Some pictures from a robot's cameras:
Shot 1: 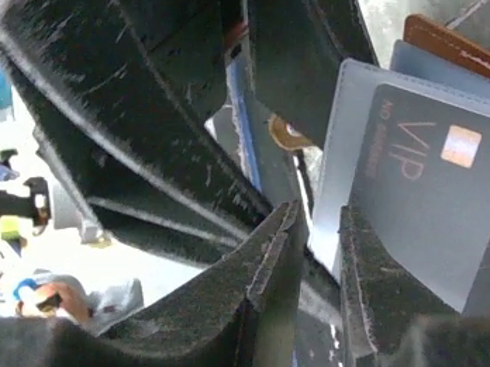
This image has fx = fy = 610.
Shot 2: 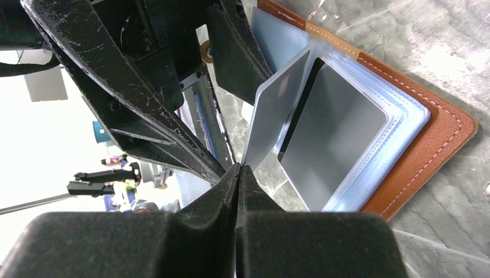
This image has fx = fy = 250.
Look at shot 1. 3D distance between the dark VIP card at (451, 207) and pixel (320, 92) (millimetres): 50
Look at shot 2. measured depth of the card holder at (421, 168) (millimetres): 105
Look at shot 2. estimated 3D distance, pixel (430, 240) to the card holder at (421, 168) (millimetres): 35
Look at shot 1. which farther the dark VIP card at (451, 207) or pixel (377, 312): dark VIP card at (451, 207)
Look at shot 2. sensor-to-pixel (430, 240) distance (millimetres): 111
